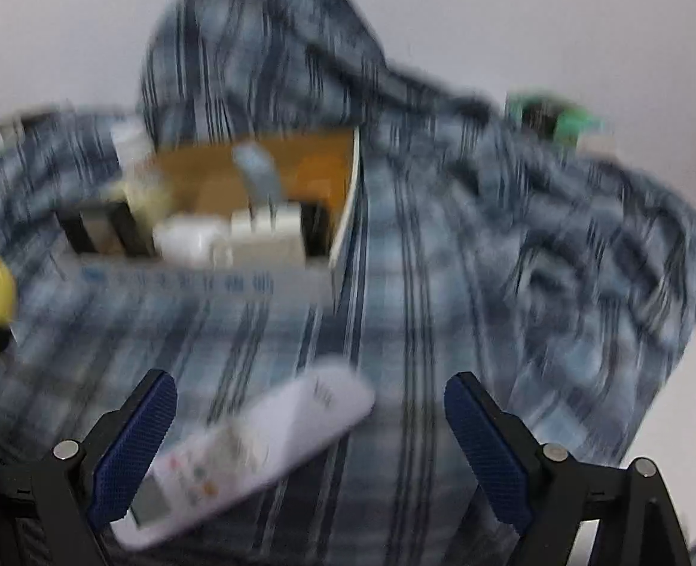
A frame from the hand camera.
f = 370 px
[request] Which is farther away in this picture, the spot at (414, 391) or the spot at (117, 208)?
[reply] the spot at (117, 208)
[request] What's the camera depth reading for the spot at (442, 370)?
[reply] ~0.197m
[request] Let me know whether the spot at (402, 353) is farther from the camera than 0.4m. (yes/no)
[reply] no
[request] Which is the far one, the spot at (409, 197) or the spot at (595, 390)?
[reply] the spot at (409, 197)
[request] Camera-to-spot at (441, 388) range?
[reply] ~0.190m
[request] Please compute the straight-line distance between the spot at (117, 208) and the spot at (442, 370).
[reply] ~0.245m
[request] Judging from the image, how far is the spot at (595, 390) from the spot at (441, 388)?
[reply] ~0.093m
